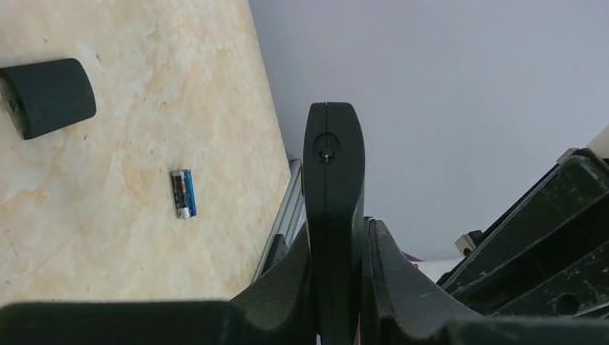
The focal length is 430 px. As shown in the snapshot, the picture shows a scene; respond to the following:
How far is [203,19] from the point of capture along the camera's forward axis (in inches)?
19.01

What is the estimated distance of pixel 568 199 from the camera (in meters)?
0.174

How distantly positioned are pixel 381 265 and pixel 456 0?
0.637 meters

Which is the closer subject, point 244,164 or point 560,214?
point 560,214

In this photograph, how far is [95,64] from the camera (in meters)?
0.309

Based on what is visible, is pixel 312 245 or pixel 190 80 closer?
pixel 312 245

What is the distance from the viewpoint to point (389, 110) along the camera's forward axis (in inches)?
29.03

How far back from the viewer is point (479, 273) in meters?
0.186

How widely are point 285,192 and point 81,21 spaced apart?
0.461m

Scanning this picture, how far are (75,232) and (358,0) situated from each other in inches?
21.12

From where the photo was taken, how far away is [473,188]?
78.3 cm

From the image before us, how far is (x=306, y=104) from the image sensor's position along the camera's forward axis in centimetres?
75.5

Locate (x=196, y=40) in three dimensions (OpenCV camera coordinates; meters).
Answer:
(-0.111, -0.138, 0.463)

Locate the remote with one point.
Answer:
(53,97)

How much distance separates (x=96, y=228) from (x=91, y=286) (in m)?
0.037

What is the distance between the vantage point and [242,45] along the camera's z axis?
598mm

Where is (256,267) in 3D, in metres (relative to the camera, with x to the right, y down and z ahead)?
(-0.060, 0.122, 0.561)

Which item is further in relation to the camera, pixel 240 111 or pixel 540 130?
pixel 540 130
